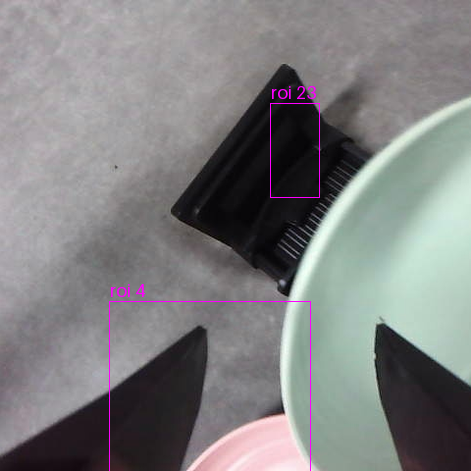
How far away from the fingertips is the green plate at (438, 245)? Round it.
Roughly 0.11 m.

